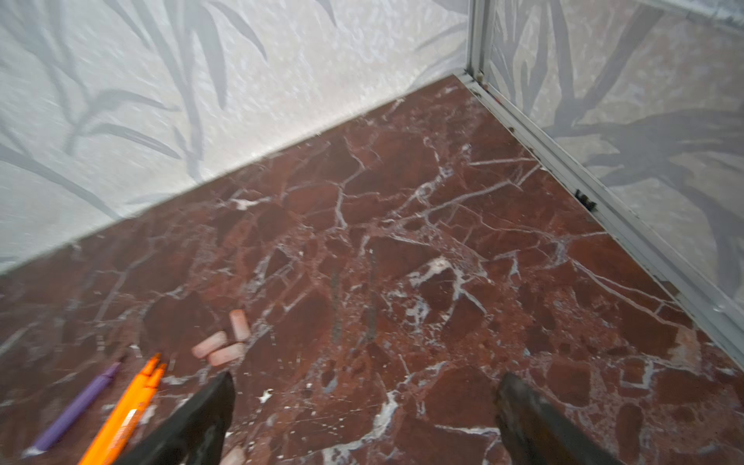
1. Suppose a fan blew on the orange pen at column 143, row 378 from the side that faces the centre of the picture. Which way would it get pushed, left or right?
left
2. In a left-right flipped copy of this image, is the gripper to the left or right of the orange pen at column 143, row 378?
left
